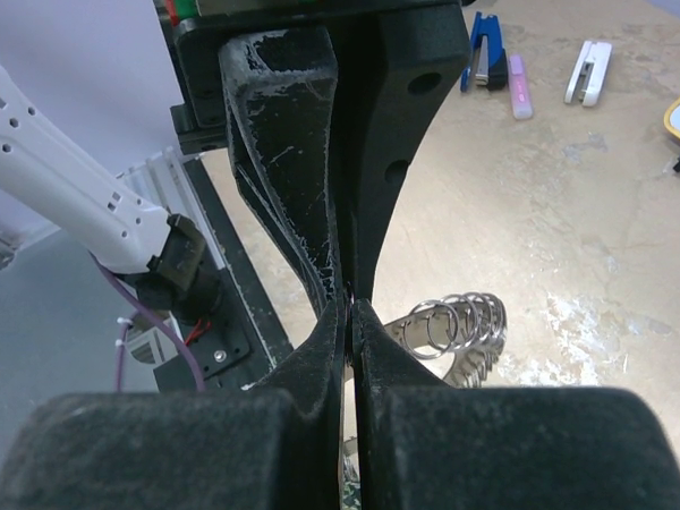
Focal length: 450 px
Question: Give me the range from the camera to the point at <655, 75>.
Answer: Approximately 58.7 cm

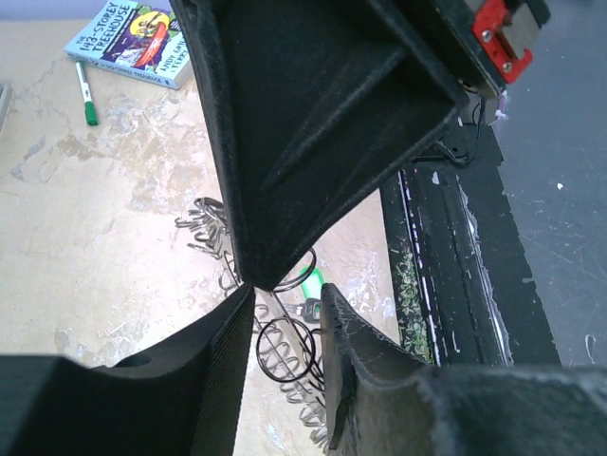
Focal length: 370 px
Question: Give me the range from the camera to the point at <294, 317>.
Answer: Approximately 36.6 cm

